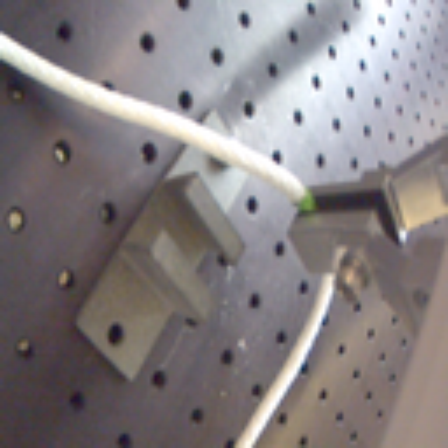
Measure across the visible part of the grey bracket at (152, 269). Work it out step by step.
Actual span ~ 3.8 cm
Edges: (121, 250), (210, 306)
Span in the image = sqrt((210 - 121)**2 + (306 - 250)**2) = 105 px
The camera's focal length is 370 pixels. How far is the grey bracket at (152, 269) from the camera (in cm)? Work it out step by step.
Distance from the camera = focal length * actual span / span in the image = 370 * 3.8 / 105 = 13.4 cm
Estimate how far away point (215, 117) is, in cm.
15.9
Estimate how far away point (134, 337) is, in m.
0.138
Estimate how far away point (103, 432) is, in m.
0.133
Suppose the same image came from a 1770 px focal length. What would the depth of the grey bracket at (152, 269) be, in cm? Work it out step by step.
Distance from the camera = focal length * actual span / span in the image = 1770 * 3.8 / 105 = 64.1 cm
